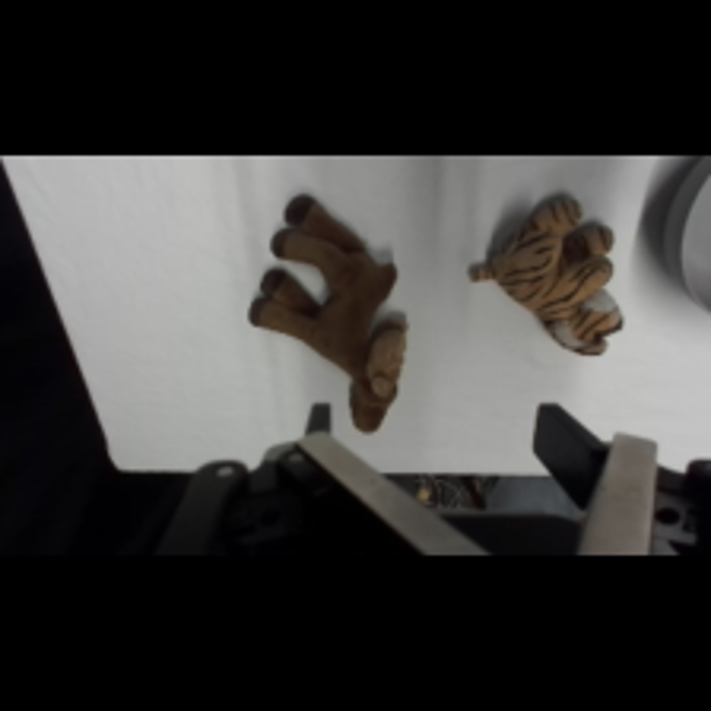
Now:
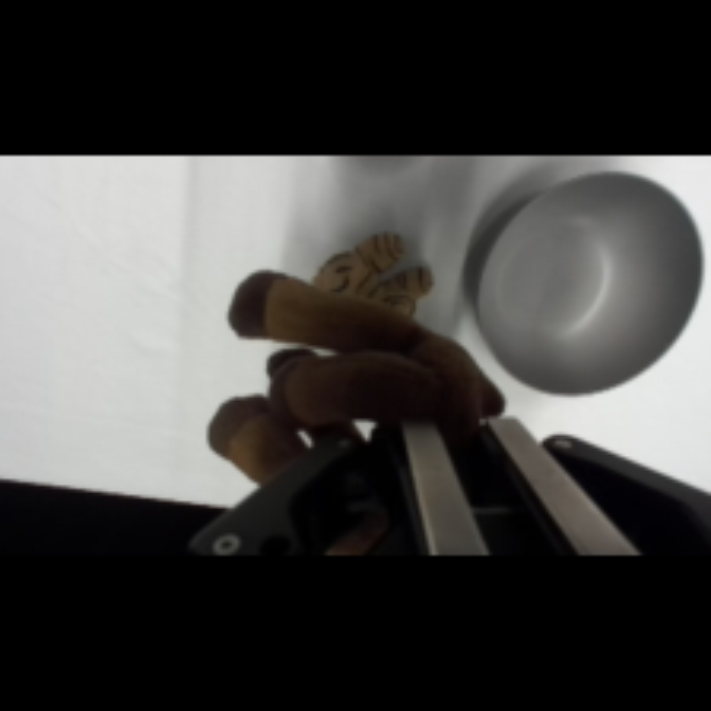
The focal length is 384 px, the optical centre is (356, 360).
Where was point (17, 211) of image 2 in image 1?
[218, 250]
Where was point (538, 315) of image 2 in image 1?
out of view
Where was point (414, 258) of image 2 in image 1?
[586, 217]
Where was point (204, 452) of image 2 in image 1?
[391, 429]
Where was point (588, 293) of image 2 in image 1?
out of view
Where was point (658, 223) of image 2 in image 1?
out of view
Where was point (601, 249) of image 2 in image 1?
out of view
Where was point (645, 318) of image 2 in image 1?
out of view
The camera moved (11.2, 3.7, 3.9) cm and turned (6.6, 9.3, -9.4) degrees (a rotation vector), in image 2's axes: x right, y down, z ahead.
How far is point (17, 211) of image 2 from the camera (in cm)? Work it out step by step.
Match in image 1: (218, 250)
Lens distortion: small
With the camera's turn undone = (218, 250) rotated by (-6.6, -9.3, 9.4) degrees = (166, 264)
Shift in x = 166 − 17 = 149 px
Pixels from centre = 166 − 356 = -190 px
Depth = (focal length × move right − pixels from centre × move ahead) ÷ shift = (384 × 11.2 − (-190) × 3.9) ÷ 149 = (4300.8 − (-741)) ÷ 149 = 5041.8 ÷ 149 = 33.8 cm
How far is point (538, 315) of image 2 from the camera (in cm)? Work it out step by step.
Match in image 1: out of view, so can't triangulate
Estimated depth ≈ 36.8 cm
